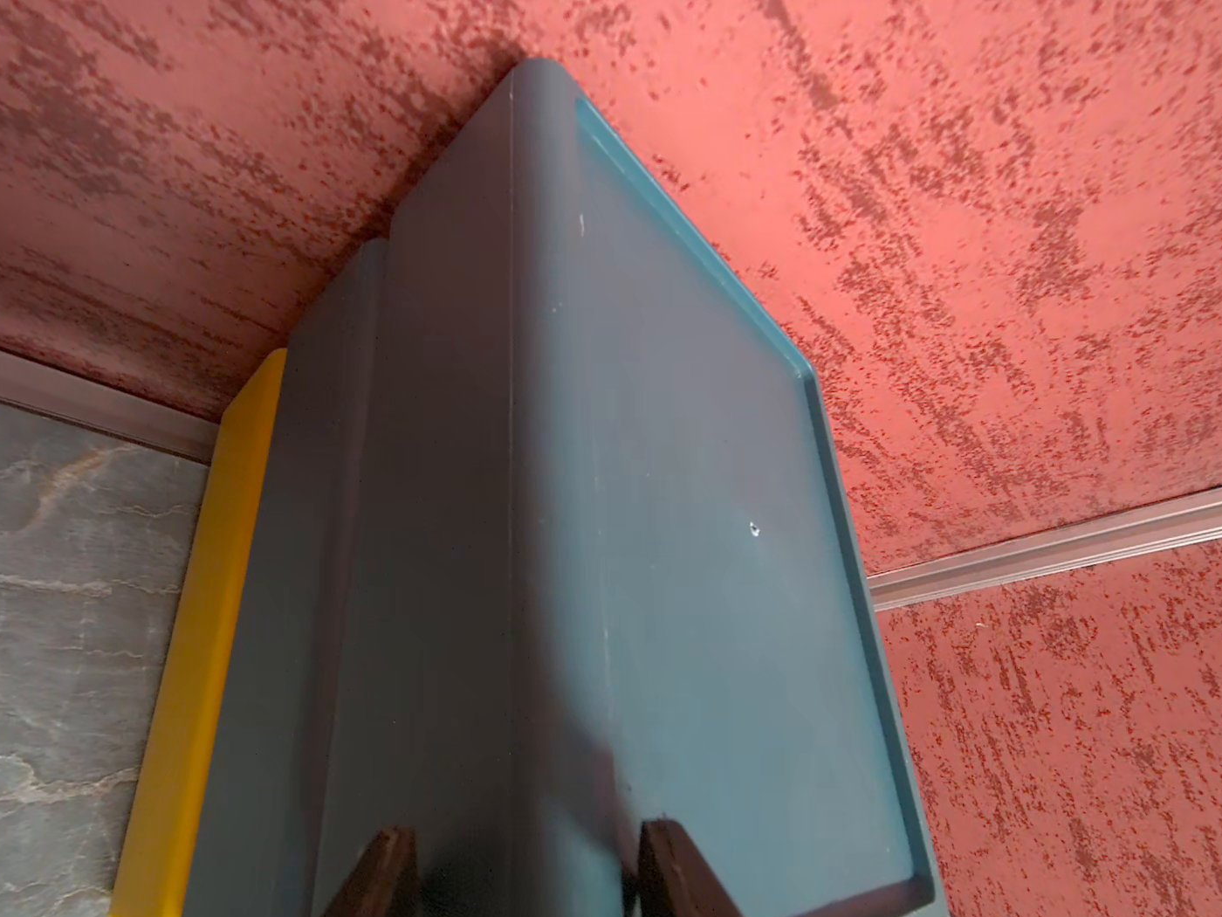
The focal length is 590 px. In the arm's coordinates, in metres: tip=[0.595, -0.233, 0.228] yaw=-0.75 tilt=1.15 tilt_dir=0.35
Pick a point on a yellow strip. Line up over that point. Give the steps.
Yellow strip: pixel (154, 871)
Where the gripper would land: (529, 852)
Error right in the picture ≈ -0.007 m
Error up in the picture ≈ -0.005 m
Picture right, in the arm's axes = (cos(yaw), sin(yaw)) = (cos(-0.75), sin(-0.75)) = (0.732, -0.682)
Picture up, in the arm's axes = (-sin(yaw), cos(yaw)) = (0.682, 0.732)
Move = error right × picture right + error up × picture up = -0.007 × (0.732, -0.682) + (-0.005) × (0.682, 0.732) = (-0.009, 0.001) m
New position = tip + move = (0.595, -0.233) + (-0.009, 0.001) = (0.586, -0.232) m
Length of the move = √((-0.009)² + 0.001²) = 0.009 m
Already lined up (within 0.02 m)? 0.009 < 0.02, so yes
